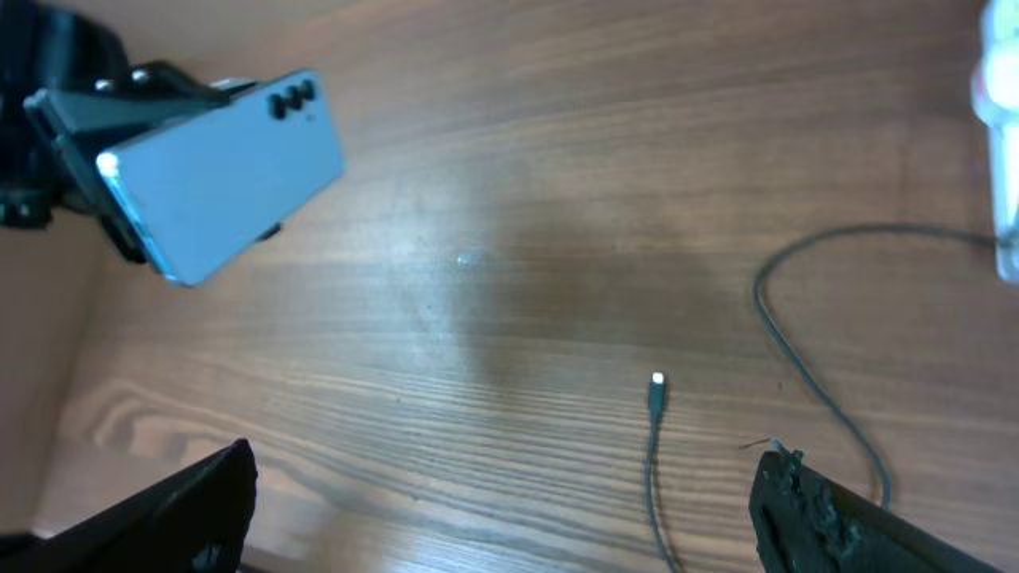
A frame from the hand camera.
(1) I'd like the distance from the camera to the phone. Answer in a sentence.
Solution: The phone sits 25.2 cm from the camera.
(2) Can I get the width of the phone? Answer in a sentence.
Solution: Side to side, the width of the phone is about 6.7 cm.
